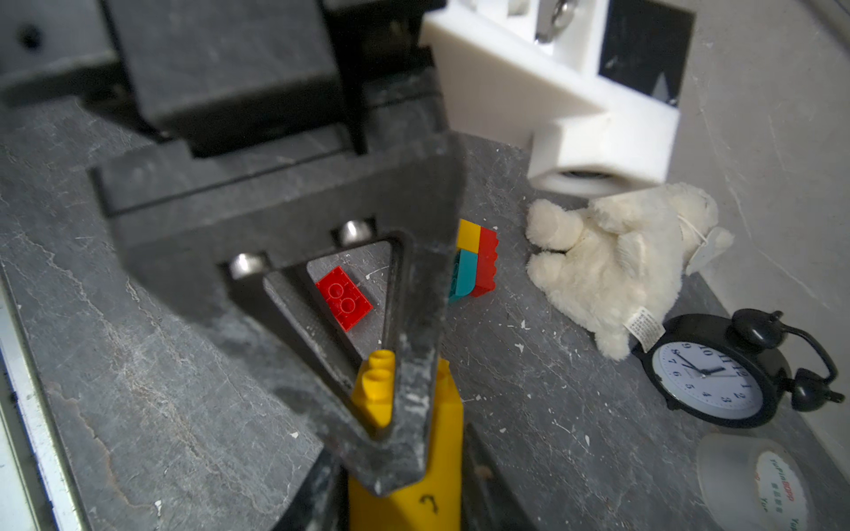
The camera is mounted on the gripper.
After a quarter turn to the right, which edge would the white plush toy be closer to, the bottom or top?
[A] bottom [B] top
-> [A] bottom
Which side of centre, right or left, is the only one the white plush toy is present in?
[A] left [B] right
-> [B] right
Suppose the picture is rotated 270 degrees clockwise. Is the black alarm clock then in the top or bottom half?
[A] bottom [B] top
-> [B] top
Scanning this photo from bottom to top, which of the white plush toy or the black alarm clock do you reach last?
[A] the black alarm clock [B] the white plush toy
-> [B] the white plush toy
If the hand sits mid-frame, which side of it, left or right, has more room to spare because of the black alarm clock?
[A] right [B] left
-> [B] left
